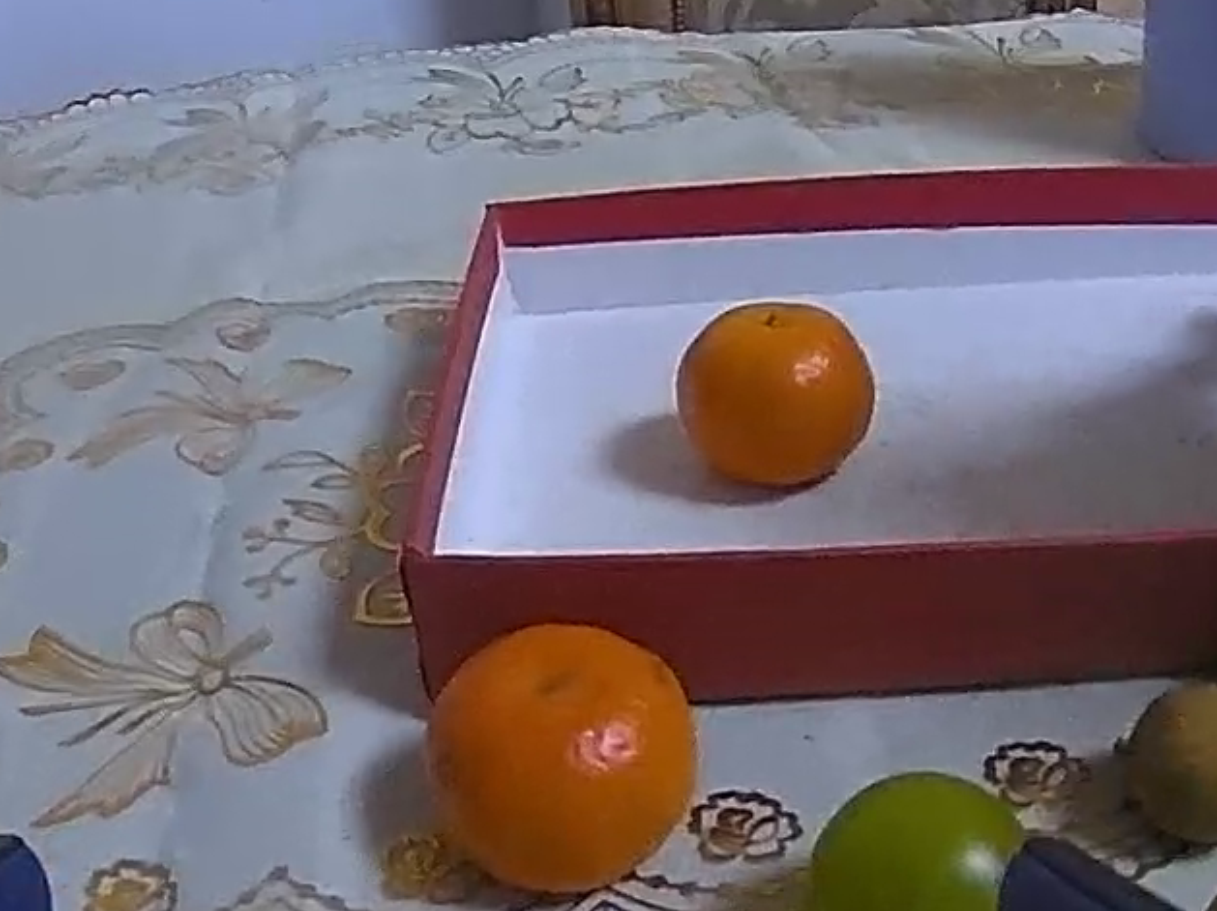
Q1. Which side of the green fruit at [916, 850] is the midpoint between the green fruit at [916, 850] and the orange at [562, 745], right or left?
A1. left

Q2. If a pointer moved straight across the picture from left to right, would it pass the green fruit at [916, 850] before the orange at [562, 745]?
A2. no

